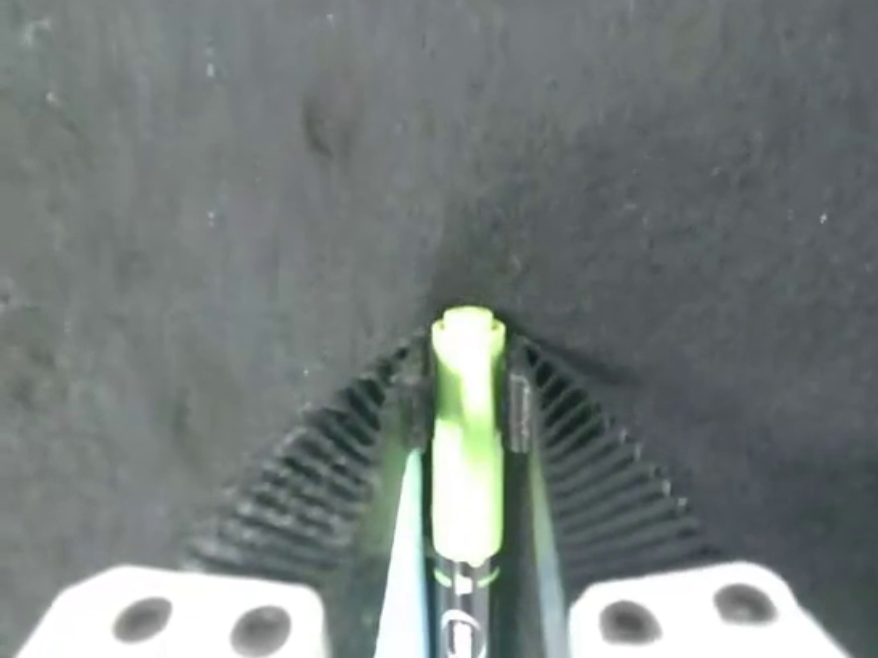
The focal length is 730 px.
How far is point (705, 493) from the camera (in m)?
0.125
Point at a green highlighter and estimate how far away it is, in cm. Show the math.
Position in the image: (467, 514)
Edge pixels: (431, 482), (502, 482)
Apparent size = 502 - 431 = 71 px
True size ≈ 1.2 cm
Distance from the camera = focal length · true size / apparent size = 730 · 1.2 / 71 = 12.3 cm
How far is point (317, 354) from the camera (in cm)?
12.1
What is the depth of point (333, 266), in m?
0.116
